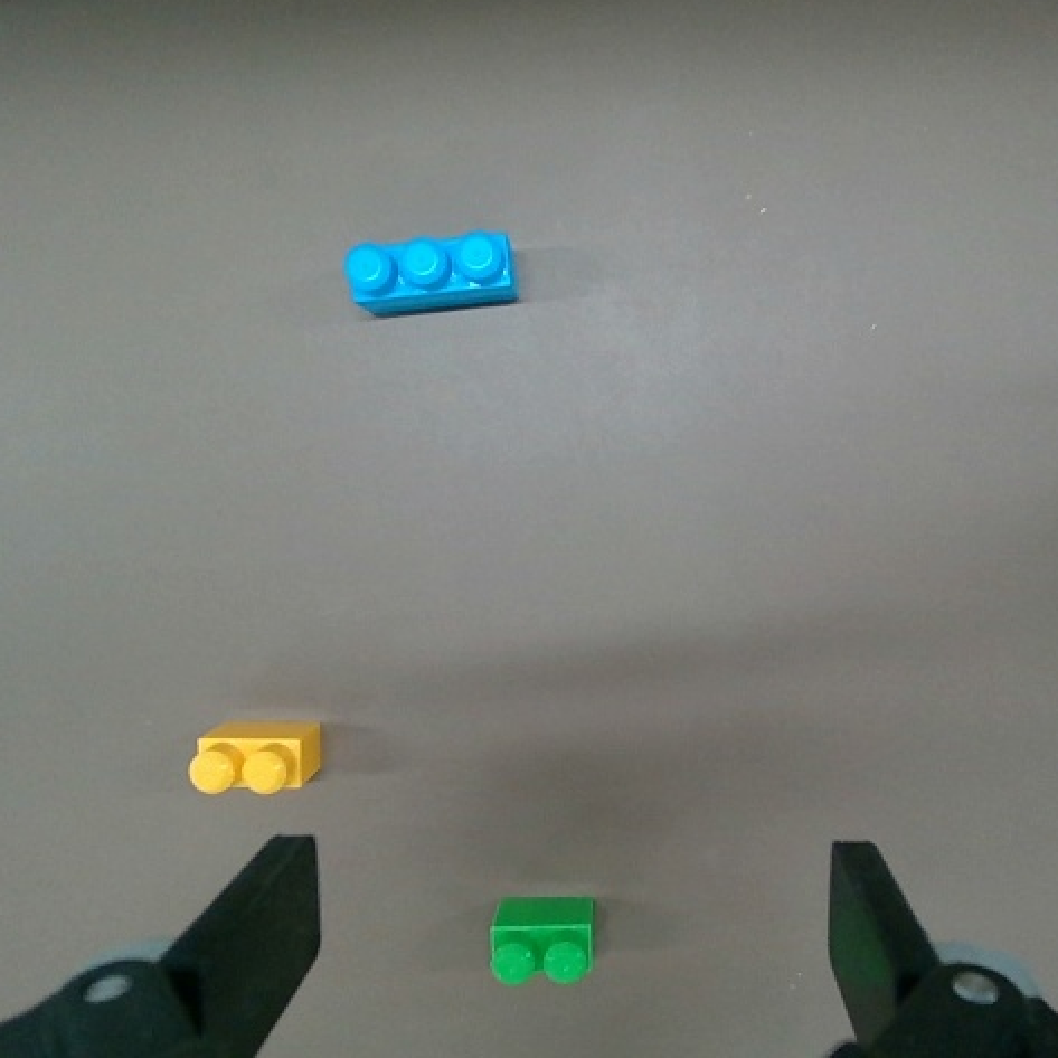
Left or right: which way does the yellow block near (x=260, y=759) travel to reach the green brick near (x=544, y=940) in this shot?
=> right
Would the gripper, opening to 15 cm, be too small for the green brick near (x=544, y=940)? (Y/N)
=> N
can you tell me if the green brick near (x=544, y=940) is down or up from the yellow block near (x=260, y=759) in the picture?
=> down
